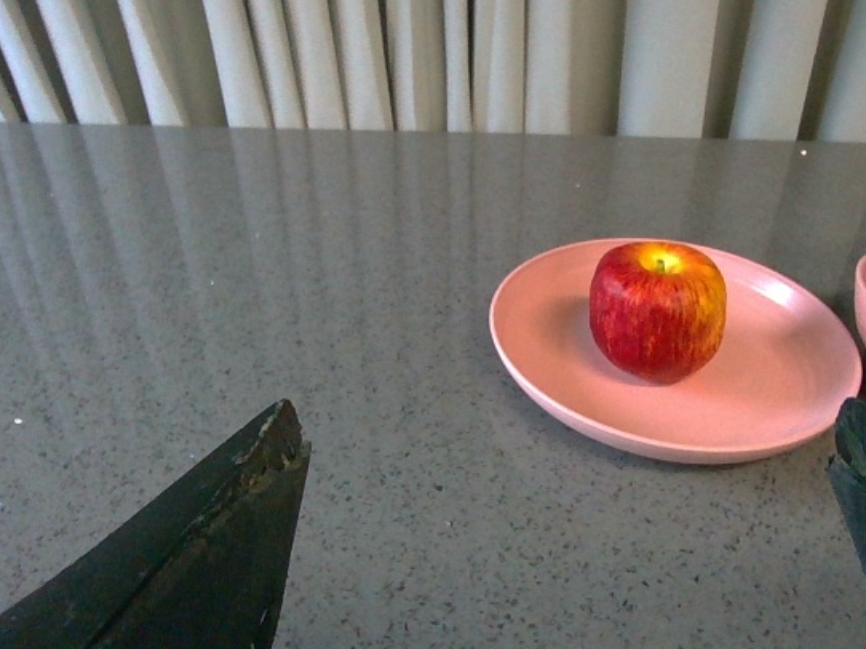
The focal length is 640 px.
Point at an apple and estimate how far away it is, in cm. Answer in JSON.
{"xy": [659, 309], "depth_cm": 30.1}
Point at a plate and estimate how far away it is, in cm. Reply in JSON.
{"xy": [692, 418], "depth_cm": 31.5}
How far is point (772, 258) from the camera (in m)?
0.479
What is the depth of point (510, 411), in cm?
32.1
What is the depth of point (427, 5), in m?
0.658
